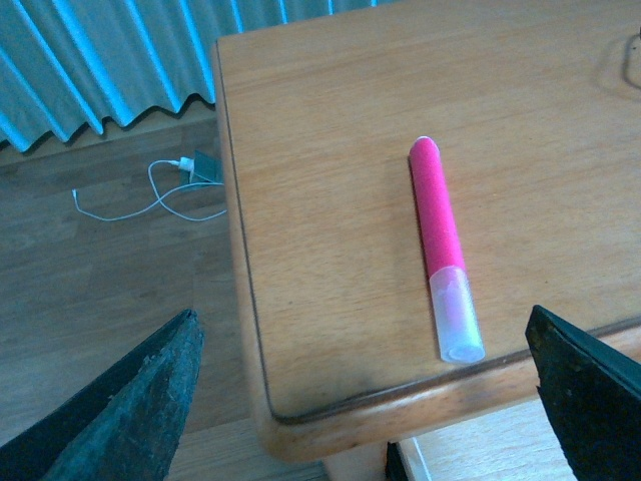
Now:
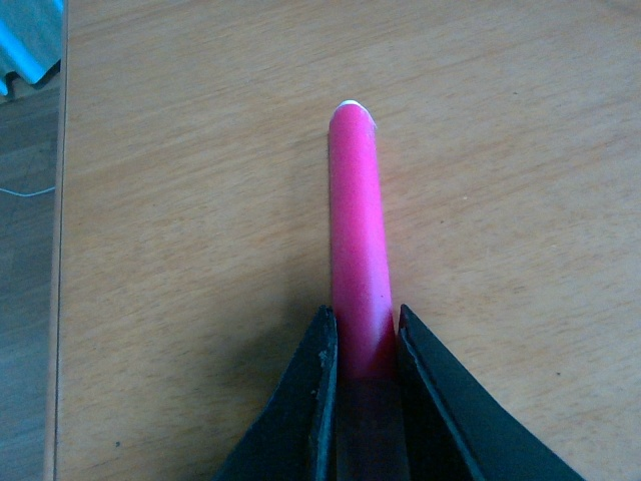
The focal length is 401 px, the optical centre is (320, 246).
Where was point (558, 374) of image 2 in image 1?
[546, 282]
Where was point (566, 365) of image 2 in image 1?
[552, 279]
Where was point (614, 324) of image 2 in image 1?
[582, 261]
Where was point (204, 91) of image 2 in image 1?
[323, 128]
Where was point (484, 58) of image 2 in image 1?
[510, 117]
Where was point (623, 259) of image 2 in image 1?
[591, 230]
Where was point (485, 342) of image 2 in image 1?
[504, 266]
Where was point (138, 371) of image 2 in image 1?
[298, 270]
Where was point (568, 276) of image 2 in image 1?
[556, 237]
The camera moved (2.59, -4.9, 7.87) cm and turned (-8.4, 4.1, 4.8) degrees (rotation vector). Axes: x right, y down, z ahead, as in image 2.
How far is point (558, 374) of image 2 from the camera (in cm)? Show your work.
Same point in image 1: (546, 282)
Lens distortion: small
With the camera's turn undone = (546, 282) rotated by (8.4, -4.1, -4.8) degrees = (509, 206)
Shift in y = 206 - 374 = -168 px
Pixels from centre = 206 - 246 = -40 px
Depth = (focal length × move down - pixels from centre × move ahead) / shift = (401 × (-4.9) - (-40) × 7.87) / (-168) = (-1964.9 - (-314.8)) / (-168) = -1650.1 / (-168) = 9.8 cm
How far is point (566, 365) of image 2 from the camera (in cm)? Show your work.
Same point in image 1: (552, 279)
Lens distortion: small
With the camera's turn undone = (552, 279) rotated by (8.4, -4.1, -4.8) degrees = (515, 202)
Shift in y = 202 - 365 = -163 px
Pixels from centre = 202 - 246 = -44 px
Depth = (focal length × move down - pixels from centre × move ahead) / shift = (401 × (-4.9) - (-44) × 7.87) / (-163) = (-1964.9 - (-346.28)) / (-163) = -1618.62 / (-163) = 9.9 cm
